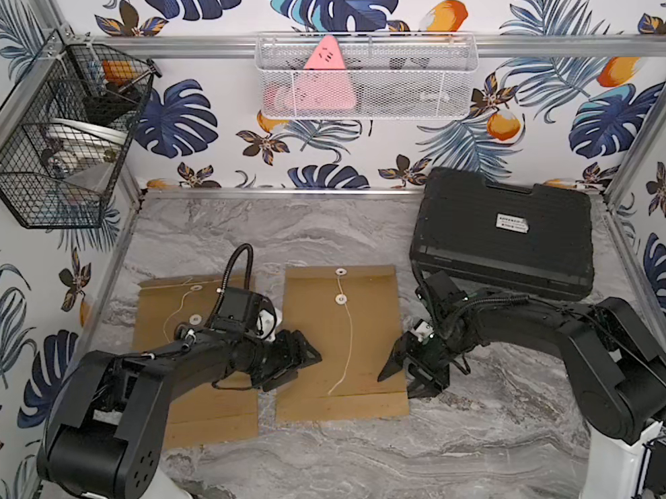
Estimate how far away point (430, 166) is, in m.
1.225
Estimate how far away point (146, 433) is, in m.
0.466
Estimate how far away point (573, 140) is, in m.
1.167
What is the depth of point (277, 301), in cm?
103.7
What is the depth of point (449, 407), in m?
0.907
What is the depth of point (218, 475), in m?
0.832
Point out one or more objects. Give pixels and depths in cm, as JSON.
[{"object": "black plastic tool case", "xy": [540, 235], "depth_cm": 107.1}]
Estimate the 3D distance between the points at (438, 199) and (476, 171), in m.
0.175
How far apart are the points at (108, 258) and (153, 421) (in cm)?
79.5
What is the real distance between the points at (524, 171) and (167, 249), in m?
0.876
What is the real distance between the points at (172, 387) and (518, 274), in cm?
73.3
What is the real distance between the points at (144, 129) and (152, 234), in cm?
24.0
